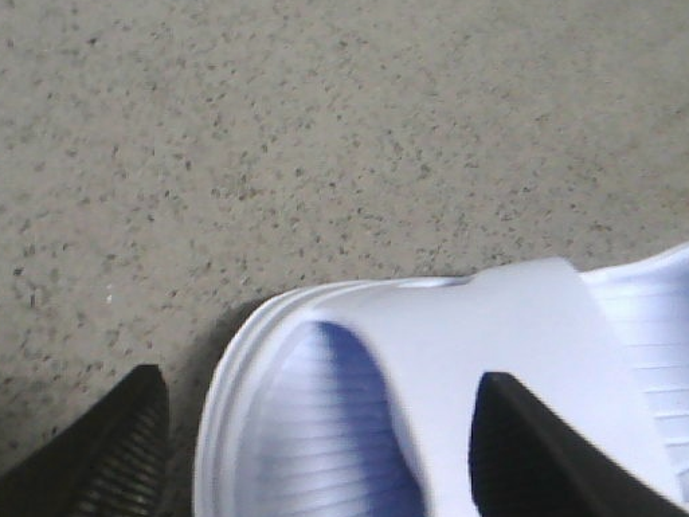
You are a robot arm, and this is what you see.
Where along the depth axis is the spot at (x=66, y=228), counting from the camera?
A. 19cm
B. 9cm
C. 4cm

A

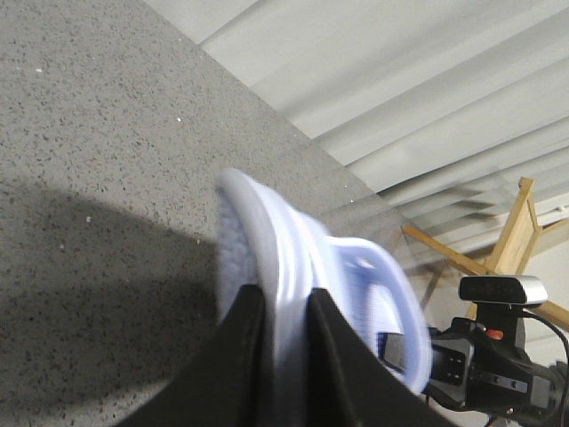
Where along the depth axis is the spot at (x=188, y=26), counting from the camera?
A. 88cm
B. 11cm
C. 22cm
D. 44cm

D

